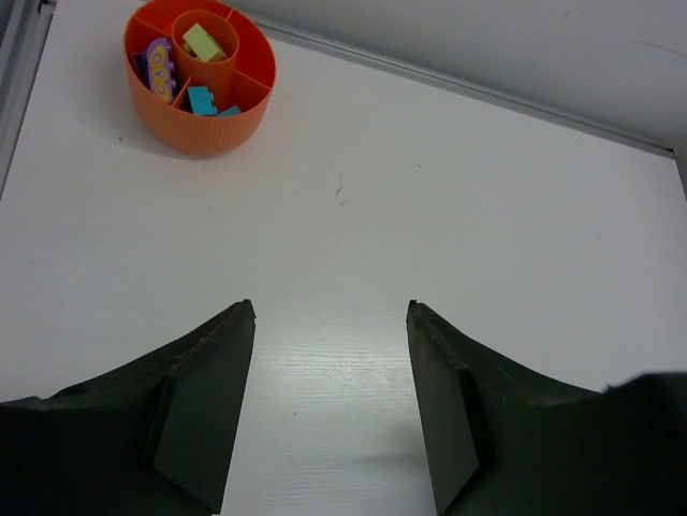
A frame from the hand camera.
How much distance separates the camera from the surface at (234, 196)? 49.4 cm
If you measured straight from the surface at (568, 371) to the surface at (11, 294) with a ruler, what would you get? 67.8 cm
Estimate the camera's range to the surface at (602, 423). 4.2 cm
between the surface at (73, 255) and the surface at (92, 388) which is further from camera The surface at (73, 255)
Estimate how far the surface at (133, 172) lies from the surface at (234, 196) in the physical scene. 11.0 cm
